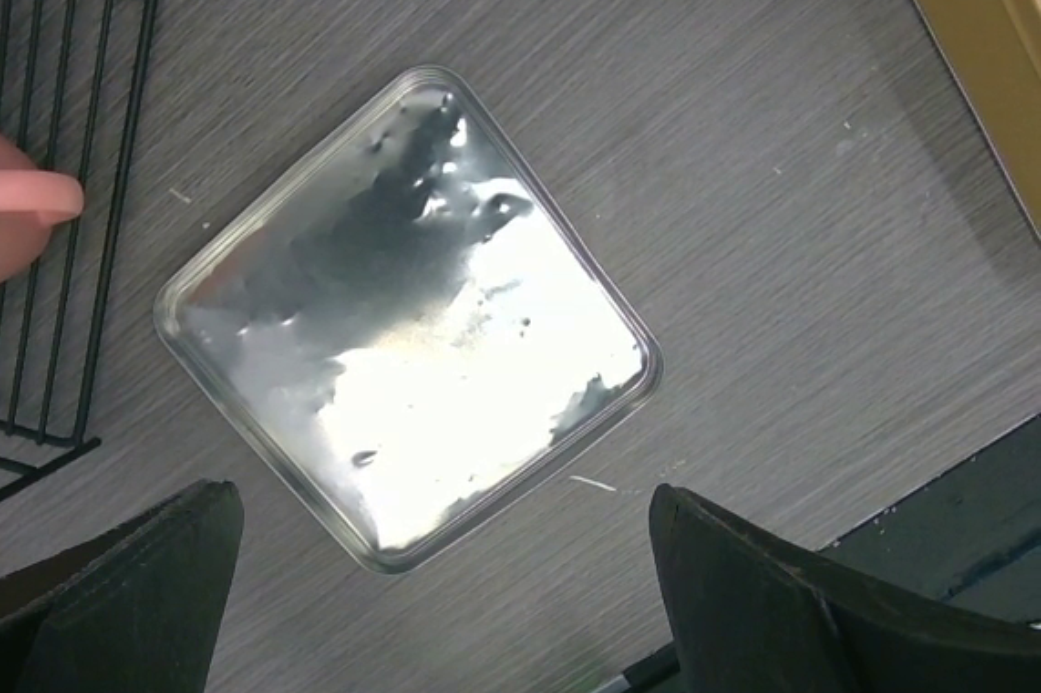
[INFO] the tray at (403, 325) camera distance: 34.4 centimeters.
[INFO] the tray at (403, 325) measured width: 18.7 centimeters.
